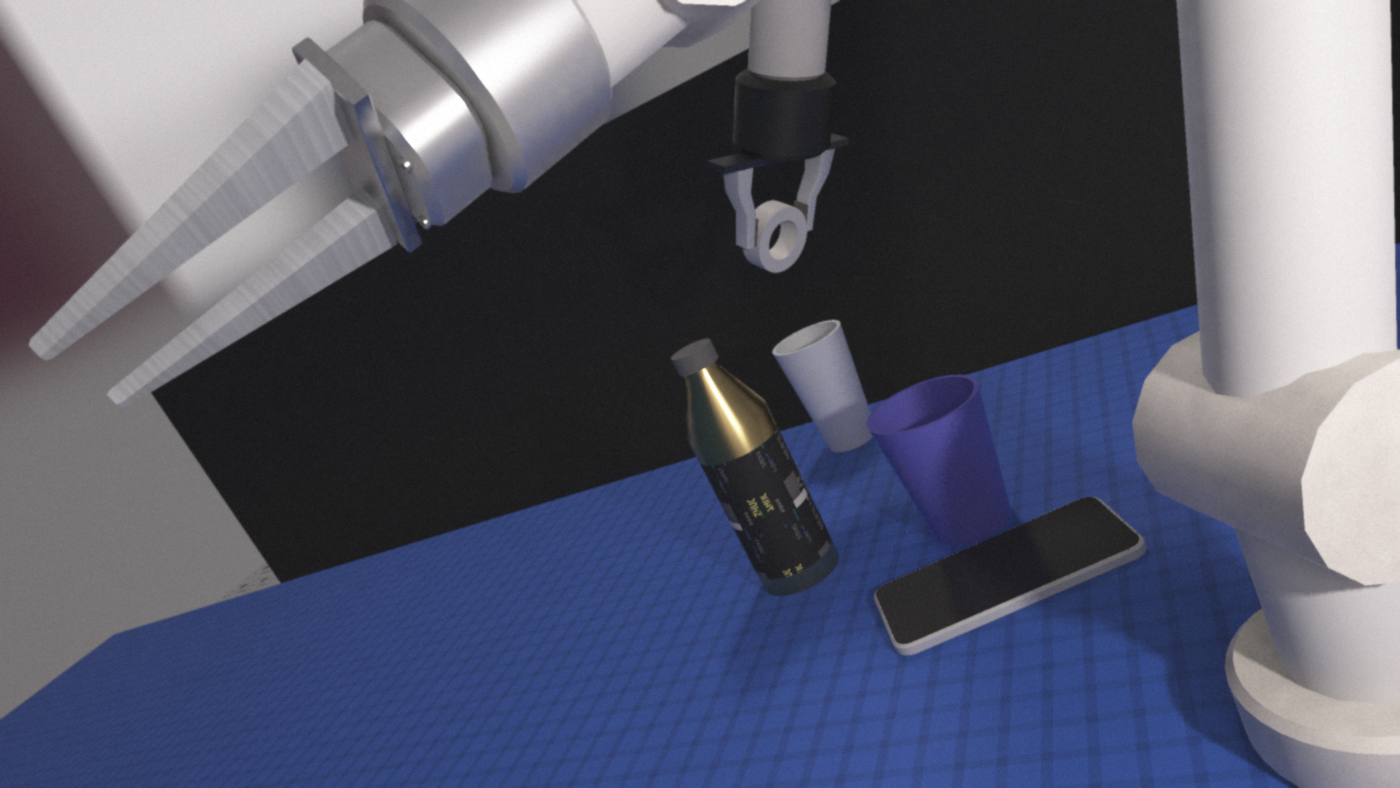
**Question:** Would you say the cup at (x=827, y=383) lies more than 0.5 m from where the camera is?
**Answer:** Yes

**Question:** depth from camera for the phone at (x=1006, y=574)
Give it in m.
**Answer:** 0.559

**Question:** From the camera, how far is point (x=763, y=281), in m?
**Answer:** 1.251

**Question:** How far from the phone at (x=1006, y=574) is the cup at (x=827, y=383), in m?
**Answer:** 0.301

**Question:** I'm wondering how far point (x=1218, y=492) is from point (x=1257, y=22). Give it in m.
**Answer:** 0.155

